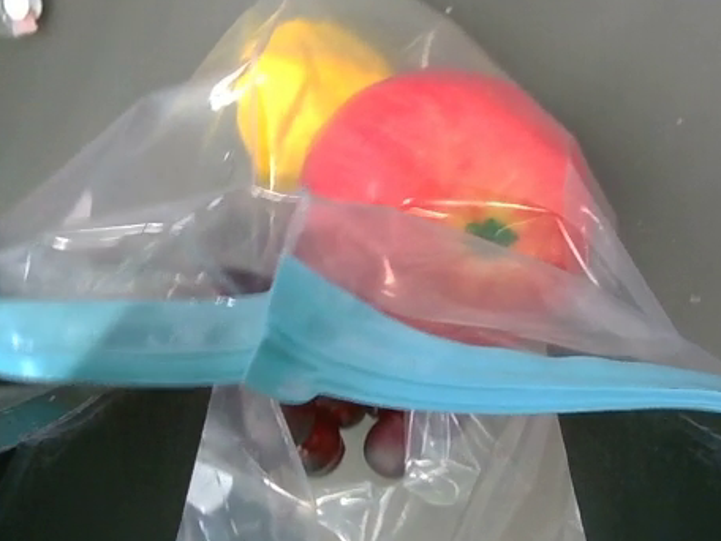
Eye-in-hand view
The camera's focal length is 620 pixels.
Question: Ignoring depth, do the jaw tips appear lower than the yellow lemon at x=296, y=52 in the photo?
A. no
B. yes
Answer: B. yes

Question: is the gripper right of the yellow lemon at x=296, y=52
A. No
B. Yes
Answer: B. Yes

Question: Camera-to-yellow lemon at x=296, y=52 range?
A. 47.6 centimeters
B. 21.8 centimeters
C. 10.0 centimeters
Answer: B. 21.8 centimeters

